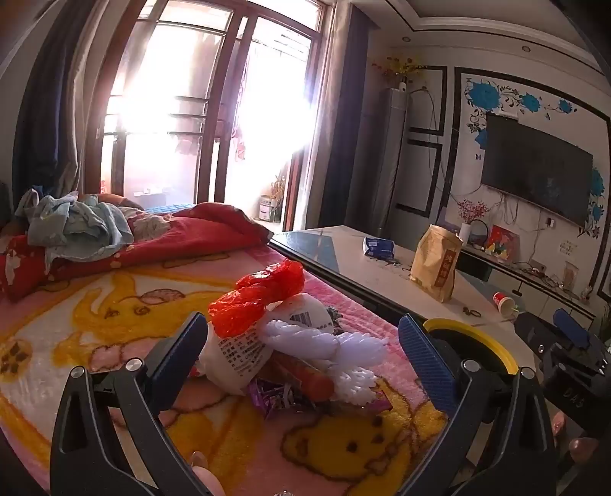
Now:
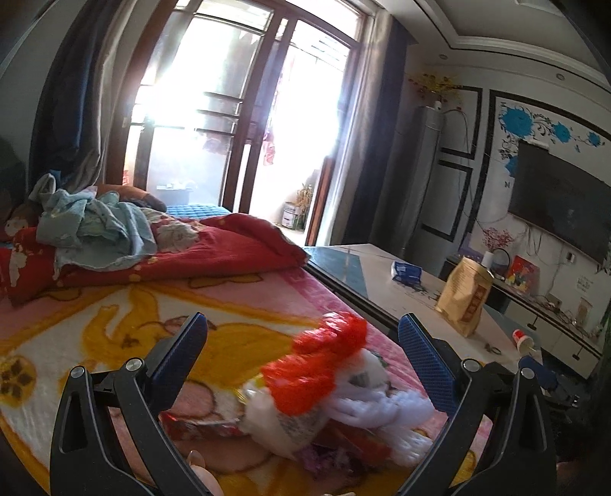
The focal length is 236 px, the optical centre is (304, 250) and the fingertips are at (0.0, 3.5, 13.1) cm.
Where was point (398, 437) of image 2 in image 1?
[339, 371]
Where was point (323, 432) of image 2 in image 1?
[269, 370]
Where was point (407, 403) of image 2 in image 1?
[349, 340]
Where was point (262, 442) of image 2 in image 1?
[215, 380]
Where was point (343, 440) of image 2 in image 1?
[287, 376]
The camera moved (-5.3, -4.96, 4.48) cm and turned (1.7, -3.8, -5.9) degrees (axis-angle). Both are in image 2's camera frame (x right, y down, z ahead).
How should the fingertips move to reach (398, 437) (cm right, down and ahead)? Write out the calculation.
Same point in image 1: (339, 371)
Lens distortion: too large to triangulate
Depth by eye ≈ 15.2 cm
Right of the camera ≈ 8.7 cm
Down from the camera ≈ 17.3 cm
From the fingertips = (right, down, depth) - fingertips = (8.7, 17.3, 15.2) - (0.0, 3.5, 13.1) = (8.7, 13.8, 2.1) cm
Between the fingers? no
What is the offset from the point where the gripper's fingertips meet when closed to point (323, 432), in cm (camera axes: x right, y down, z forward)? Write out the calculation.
Same point in image 1: (269, 370)
Lens distortion: too large to triangulate
Depth by eye ≈ 18.0 cm
Right of the camera ≈ 1.9 cm
Down from the camera ≈ 18.0 cm
From the fingertips = (right, down, depth) - fingertips = (1.9, 18.0, 18.0) - (0.0, 3.5, 13.1) = (1.9, 14.5, 4.9) cm
Between the fingers? no
